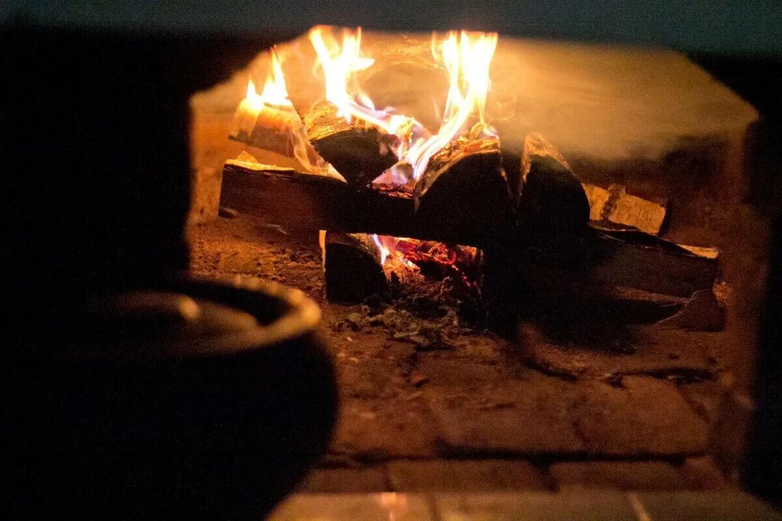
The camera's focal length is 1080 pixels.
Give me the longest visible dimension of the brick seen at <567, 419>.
Around 21.4 cm.
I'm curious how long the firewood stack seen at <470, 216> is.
Around 44.5 cm.
